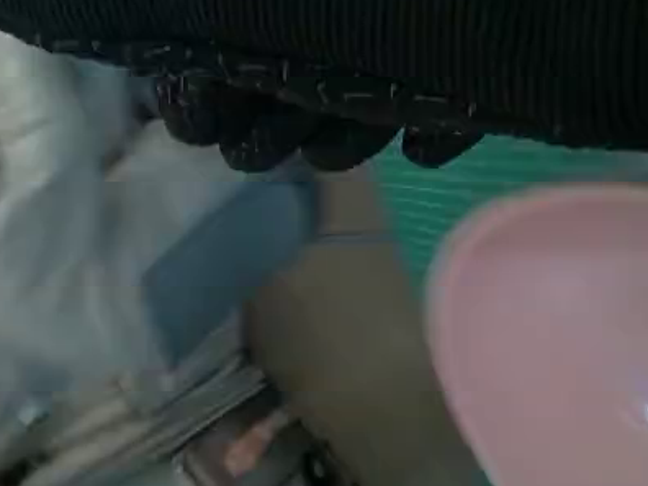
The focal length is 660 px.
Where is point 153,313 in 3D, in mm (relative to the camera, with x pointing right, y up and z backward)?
(-246, -101, -926)

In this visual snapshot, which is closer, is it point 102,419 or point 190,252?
point 190,252

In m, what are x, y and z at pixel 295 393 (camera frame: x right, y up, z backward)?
(-0.149, -0.755, -3.318)

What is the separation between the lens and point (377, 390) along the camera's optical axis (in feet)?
8.04

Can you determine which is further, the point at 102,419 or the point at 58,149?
the point at 102,419

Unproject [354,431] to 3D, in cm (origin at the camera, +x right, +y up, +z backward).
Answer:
(12.5, -81.1, -287.5)

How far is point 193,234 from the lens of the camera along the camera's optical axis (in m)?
0.93

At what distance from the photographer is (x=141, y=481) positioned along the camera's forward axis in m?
3.45

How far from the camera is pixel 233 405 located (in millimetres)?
3518

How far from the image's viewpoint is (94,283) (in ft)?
3.04

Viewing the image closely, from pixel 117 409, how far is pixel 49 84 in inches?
115.14

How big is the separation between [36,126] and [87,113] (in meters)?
0.09

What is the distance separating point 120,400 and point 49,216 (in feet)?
9.32

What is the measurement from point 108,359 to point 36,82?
0.41 meters

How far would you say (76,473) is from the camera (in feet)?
10.74

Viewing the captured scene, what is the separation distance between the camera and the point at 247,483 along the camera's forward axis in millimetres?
3364

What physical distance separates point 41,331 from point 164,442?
105.93 inches

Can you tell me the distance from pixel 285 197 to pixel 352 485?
253.6 cm

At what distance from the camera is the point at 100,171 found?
0.96 m

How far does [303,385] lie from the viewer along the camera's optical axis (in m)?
3.12

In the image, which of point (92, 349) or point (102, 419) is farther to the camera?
point (102, 419)
